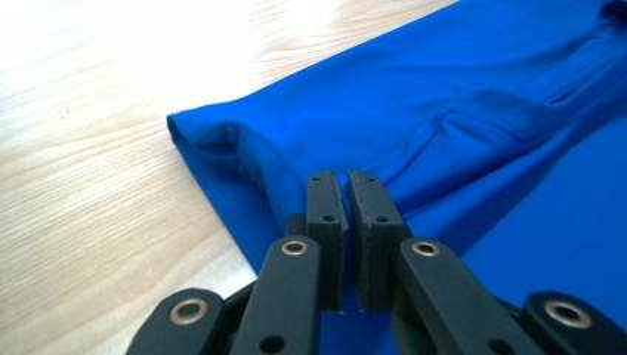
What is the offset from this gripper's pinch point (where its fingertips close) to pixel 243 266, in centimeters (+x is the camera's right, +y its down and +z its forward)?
(-3.9, 3.1, 2.3)

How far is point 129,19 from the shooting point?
26.5 centimetres

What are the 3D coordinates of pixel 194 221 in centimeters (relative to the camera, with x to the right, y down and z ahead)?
(-5.7, 2.1, 15.4)

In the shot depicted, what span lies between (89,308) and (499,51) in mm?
282

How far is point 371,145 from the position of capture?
0.176 m

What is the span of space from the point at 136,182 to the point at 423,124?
0.521 feet

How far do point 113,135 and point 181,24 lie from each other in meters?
0.123

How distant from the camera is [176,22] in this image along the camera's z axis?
260 mm

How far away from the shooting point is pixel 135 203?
0.160m

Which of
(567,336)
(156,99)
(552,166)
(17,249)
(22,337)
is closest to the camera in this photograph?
(567,336)

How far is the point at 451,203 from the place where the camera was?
150mm

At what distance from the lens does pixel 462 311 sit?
0.176ft

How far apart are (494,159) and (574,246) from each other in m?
0.052

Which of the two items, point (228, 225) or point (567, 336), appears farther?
point (228, 225)

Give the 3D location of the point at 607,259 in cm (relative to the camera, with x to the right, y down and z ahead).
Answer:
(11.6, 3.2, 12.6)

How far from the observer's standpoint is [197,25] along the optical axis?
256 mm

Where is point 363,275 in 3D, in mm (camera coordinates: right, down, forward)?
(12, 24, 80)

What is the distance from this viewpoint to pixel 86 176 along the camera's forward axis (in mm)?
170

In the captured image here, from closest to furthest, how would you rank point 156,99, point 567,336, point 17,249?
point 567,336 → point 17,249 → point 156,99

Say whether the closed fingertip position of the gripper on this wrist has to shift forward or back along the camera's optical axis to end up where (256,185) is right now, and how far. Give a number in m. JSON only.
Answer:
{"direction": "forward", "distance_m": 0.049}

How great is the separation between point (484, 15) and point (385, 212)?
24.8 cm

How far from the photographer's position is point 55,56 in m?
0.236

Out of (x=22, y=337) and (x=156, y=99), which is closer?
(x=22, y=337)

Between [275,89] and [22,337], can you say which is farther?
[275,89]

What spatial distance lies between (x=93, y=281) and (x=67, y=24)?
23.9 centimetres

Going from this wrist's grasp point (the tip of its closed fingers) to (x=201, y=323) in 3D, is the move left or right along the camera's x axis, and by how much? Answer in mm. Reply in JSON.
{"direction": "left", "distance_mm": 29}

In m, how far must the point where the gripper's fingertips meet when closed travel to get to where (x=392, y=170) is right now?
0.057
